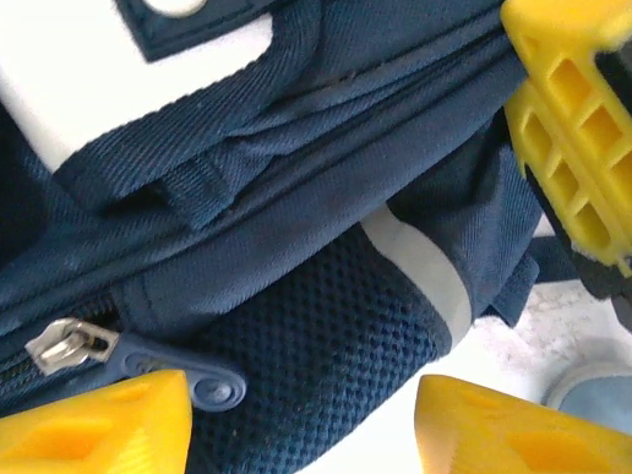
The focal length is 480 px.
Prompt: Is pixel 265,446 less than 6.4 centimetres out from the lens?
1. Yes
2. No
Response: 2. No

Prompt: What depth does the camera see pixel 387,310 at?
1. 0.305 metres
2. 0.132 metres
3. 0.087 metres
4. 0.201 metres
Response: 2. 0.132 metres

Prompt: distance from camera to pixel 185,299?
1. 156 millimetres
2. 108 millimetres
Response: 2. 108 millimetres

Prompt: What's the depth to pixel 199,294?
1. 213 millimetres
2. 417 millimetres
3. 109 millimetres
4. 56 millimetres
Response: 3. 109 millimetres

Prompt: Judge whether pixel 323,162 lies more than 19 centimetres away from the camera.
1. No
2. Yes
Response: 1. No

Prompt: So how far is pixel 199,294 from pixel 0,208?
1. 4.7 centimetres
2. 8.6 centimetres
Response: 1. 4.7 centimetres

